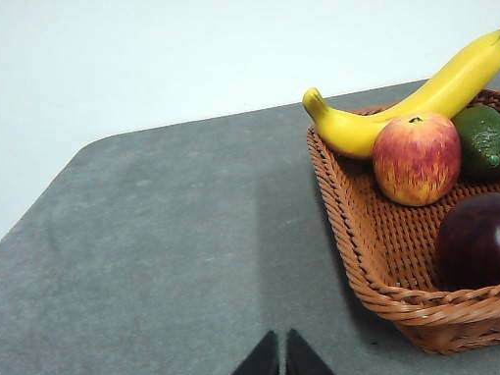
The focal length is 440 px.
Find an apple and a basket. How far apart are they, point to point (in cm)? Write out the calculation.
Apple: pixel (416, 154), depth: about 33.9 cm
Basket: pixel (385, 238), depth: about 34.5 cm
Gap in the image plane: about 6.7 cm
Depth gap = 34.5 - 33.9 = 0.6 cm
Distance = sqrt(gap in the image plane^2 + depth gap^2) = sqrt(6.7^2 + 0.6^2) = 6.7 cm
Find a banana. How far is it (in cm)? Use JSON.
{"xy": [350, 133], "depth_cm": 39.3}
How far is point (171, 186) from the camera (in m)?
0.520
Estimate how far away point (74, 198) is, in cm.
53.4
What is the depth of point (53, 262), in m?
0.415
